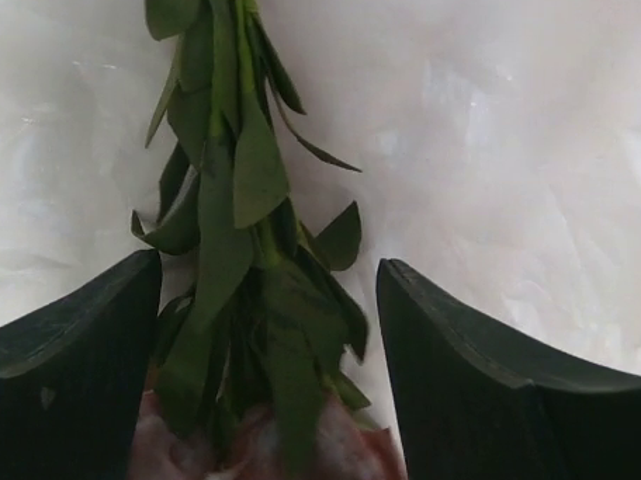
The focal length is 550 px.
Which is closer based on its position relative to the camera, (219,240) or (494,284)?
(219,240)

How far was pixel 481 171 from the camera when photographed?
0.540ft

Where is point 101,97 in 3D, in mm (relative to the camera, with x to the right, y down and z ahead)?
(-55, -36, 132)

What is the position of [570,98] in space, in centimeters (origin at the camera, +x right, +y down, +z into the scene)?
(7.2, -4.1, 16.2)

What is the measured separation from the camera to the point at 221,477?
0.137m

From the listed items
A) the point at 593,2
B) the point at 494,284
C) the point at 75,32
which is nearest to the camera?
the point at 75,32

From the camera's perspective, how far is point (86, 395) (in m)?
0.093

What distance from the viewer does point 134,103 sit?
0.134 meters

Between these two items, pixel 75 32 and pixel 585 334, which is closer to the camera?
pixel 75 32

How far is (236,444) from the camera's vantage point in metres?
0.142

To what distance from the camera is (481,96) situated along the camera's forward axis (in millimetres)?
155

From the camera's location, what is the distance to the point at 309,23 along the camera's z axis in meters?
0.137

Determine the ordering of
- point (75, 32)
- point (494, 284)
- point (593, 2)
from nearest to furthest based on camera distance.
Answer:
1. point (75, 32)
2. point (593, 2)
3. point (494, 284)

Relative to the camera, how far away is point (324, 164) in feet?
0.501

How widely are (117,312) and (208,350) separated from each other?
3.2 cm

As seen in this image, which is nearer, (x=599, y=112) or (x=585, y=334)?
(x=599, y=112)

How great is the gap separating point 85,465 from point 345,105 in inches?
4.07

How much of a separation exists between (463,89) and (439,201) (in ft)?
0.109

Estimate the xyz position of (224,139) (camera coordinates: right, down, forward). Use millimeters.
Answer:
(-23, -24, 126)

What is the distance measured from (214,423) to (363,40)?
10.6cm

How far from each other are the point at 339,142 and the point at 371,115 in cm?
1.1

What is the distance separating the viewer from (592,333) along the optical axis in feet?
0.644

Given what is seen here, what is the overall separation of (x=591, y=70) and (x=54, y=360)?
6.15 inches
